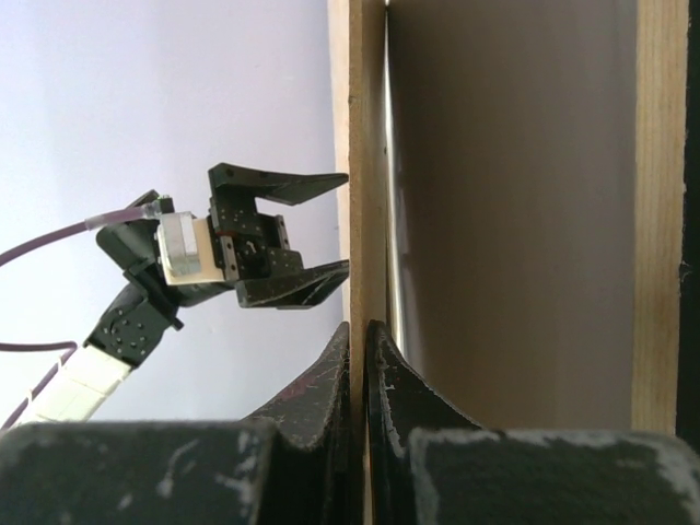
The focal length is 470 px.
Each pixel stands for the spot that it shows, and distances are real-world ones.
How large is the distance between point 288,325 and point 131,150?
1.318 feet

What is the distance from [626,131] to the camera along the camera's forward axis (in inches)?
5.57

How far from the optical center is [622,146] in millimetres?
144

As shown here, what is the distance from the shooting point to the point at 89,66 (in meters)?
0.765

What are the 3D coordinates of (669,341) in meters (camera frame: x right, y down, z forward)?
(0.076, 0.019, 0.107)

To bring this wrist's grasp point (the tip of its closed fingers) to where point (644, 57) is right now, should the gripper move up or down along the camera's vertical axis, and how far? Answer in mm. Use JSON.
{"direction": "up", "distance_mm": 71}

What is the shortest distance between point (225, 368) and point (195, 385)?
64mm

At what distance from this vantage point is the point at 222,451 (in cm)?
3.3

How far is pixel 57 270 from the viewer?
0.814 metres

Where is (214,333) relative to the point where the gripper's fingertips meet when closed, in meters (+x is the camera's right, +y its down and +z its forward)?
(-0.251, 0.108, 0.732)

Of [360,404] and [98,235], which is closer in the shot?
[360,404]

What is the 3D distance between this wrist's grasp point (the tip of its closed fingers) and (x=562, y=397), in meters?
0.097

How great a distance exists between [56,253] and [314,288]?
584 mm

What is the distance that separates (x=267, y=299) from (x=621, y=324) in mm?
302

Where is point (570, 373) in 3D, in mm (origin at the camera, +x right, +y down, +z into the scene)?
(87, 44, 180)

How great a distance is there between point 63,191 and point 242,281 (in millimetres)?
561

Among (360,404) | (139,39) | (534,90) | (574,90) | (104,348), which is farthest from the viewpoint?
(139,39)

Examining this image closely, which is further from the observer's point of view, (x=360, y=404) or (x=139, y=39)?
(x=139, y=39)

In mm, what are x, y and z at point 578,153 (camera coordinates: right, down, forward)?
(83, -40, 168)

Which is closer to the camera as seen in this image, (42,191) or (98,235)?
(98,235)

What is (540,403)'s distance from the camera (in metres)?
0.203

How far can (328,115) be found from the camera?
829mm

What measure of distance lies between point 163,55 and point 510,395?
0.777 meters

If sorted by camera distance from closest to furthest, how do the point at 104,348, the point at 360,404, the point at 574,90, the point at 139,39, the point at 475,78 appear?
1. the point at 360,404
2. the point at 574,90
3. the point at 475,78
4. the point at 104,348
5. the point at 139,39

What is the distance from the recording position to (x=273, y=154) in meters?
0.830

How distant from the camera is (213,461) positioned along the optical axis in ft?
0.106

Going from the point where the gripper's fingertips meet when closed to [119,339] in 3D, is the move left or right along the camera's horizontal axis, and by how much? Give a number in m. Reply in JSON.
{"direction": "left", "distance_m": 0.233}
